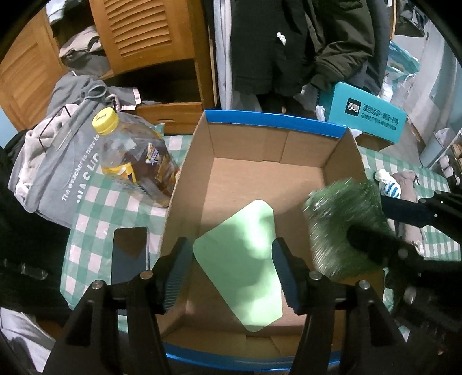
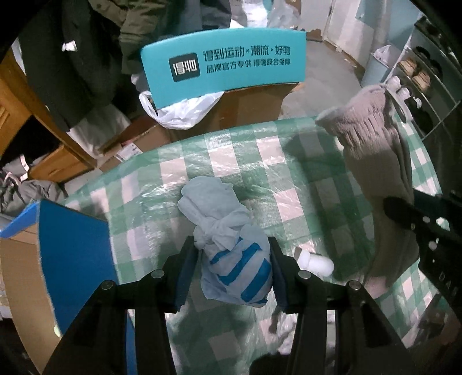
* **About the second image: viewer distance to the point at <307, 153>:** 21 centimeters
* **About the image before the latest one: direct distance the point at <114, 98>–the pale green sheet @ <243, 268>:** 85 centimeters
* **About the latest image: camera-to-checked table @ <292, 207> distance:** 20 centimeters
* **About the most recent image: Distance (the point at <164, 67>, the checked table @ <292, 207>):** 31 centimeters
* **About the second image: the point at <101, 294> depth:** 6 centimeters
